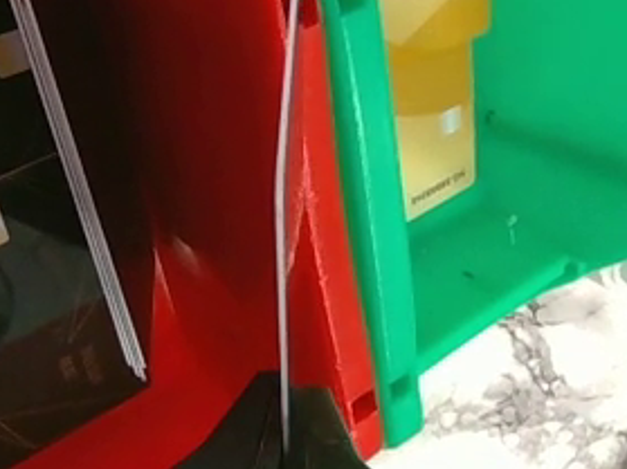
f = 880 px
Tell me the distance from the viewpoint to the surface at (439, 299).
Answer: 27.0 centimeters
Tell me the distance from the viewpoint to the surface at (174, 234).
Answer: 21.8 centimeters
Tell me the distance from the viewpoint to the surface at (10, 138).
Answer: 18.5 centimeters
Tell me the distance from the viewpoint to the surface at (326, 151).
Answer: 15.9 centimeters
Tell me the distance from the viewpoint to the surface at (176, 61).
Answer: 17.6 centimeters
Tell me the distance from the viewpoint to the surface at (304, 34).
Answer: 14.7 centimeters
